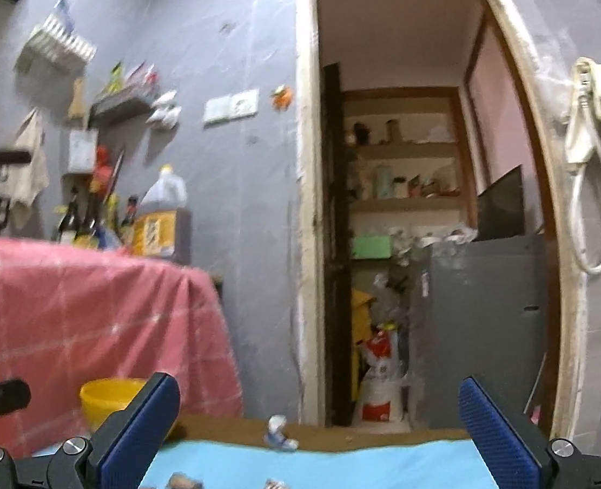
<question>What is the distance between the camera and the spot at (x=208, y=464)? In feet, please.</question>
<answer>1.0 feet</answer>
<question>What distance separates the spot at (x=120, y=77) from the camera? In feet, please.</question>
<answer>3.1 feet</answer>
<question>Of the spot at (x=414, y=191) and the spot at (x=338, y=281), is the latter farther from the camera?</question>
<answer>no</answer>
<question>Compared with the spot at (x=387, y=101), is the spot at (x=270, y=219) closer to the camera?</question>
<answer>yes</answer>
<question>Depth of the spot at (x=338, y=33) from the viewer? In feet, please.</question>
<answer>5.4 feet</answer>
<question>Determine the distance from the spot at (x=338, y=33) to the spot at (x=414, y=191). In feet, please.</question>
<answer>3.6 feet</answer>
